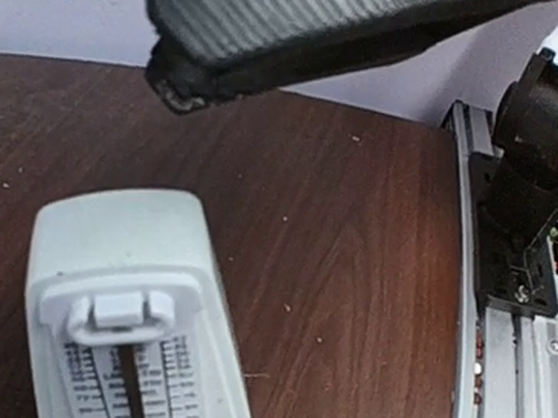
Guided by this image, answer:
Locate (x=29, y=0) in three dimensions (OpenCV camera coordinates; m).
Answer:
(-0.345, -0.308, 0.637)

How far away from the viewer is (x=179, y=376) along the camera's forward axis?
0.354 ft

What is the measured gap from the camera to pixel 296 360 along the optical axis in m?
0.310

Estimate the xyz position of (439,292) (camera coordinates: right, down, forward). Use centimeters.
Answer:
(12.0, 5.9, 36.6)

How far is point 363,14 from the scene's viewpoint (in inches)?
2.88

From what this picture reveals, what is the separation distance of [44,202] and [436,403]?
0.335 metres

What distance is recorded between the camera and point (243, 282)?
1.156 feet

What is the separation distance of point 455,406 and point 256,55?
11.46 inches

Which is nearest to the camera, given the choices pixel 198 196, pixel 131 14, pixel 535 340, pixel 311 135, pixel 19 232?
pixel 535 340

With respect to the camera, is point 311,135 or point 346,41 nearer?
point 346,41

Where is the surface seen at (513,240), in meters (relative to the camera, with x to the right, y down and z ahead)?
(0.193, 0.022, 0.395)

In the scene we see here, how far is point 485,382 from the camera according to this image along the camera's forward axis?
12.22 inches

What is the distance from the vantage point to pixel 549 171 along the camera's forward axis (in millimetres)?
343

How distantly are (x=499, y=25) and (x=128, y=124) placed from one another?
0.418m

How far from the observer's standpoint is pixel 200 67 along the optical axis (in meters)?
0.074

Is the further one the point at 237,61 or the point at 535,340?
the point at 535,340

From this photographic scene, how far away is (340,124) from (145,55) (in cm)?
29.9

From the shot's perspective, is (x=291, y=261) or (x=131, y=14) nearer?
(x=291, y=261)

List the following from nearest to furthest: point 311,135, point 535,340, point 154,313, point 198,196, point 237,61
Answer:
point 237,61, point 154,313, point 535,340, point 198,196, point 311,135

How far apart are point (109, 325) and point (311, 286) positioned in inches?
10.71

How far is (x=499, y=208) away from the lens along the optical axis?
1.309 feet

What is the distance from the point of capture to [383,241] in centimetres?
39.9

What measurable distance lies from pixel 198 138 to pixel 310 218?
14.5 cm
